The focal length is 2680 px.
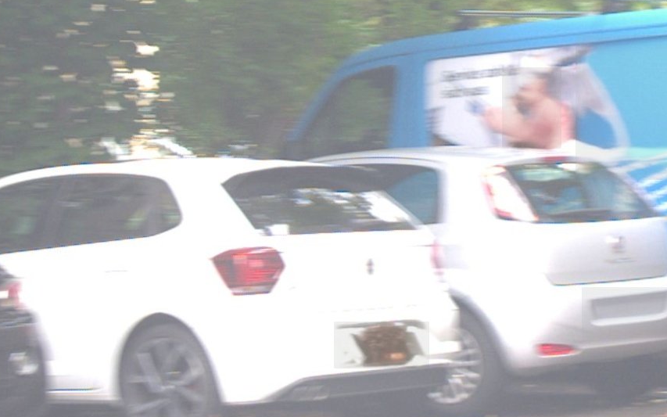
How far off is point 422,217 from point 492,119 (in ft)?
11.5

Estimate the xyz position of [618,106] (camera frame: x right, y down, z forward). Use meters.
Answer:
(1.74, -0.62, 16.43)

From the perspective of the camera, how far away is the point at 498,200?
1454 centimetres

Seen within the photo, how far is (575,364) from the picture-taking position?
14123mm

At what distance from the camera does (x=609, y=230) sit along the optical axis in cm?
1453

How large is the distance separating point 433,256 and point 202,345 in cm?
133

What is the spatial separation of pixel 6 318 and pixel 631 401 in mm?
4862

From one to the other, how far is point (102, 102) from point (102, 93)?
0.22ft

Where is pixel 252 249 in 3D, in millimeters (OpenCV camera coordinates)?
(-387, 197, 12760)

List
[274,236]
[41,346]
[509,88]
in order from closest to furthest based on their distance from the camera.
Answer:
[41,346], [274,236], [509,88]

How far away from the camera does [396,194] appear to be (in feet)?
45.1

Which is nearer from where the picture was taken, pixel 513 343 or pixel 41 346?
pixel 41 346

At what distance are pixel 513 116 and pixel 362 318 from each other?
432 cm

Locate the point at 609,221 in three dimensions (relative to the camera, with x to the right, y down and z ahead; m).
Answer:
(1.49, 0.07, 14.57)

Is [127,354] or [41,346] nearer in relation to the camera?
[41,346]

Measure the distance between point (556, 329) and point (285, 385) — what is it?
2131 mm

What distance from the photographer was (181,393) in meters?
12.9

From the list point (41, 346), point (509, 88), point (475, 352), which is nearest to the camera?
point (41, 346)

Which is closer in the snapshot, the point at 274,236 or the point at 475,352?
the point at 274,236

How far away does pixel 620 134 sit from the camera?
16.4 m

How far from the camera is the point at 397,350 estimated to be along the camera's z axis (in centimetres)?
1295

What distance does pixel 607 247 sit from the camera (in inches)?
568

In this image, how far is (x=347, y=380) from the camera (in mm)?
12756
